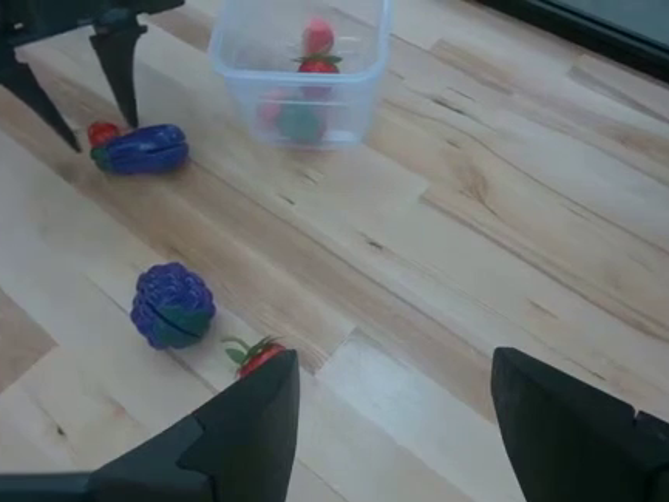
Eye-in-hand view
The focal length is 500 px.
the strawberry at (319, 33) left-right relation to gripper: left
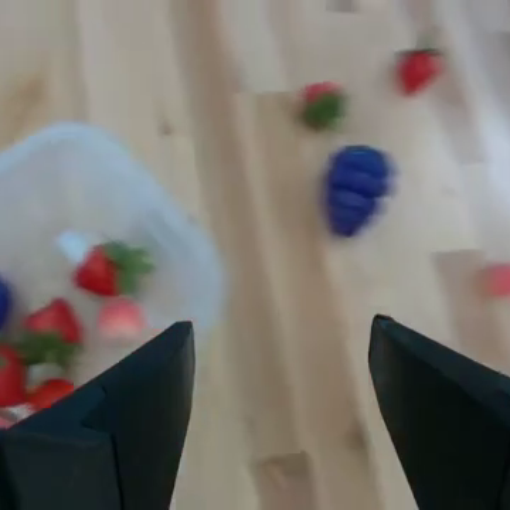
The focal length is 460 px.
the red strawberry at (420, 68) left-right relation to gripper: right
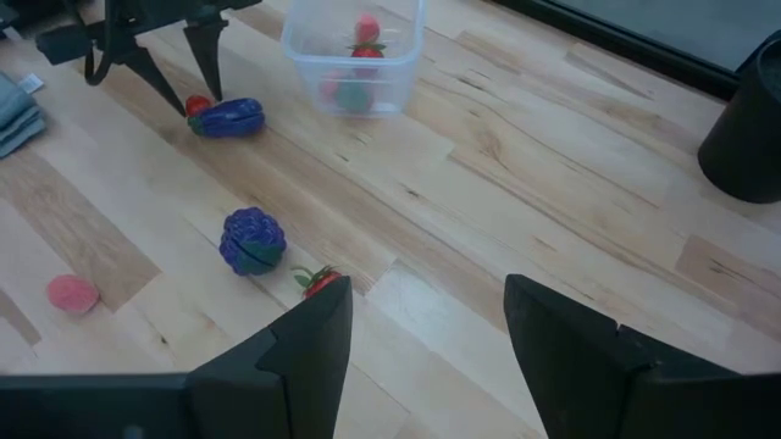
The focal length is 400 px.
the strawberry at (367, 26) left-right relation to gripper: left
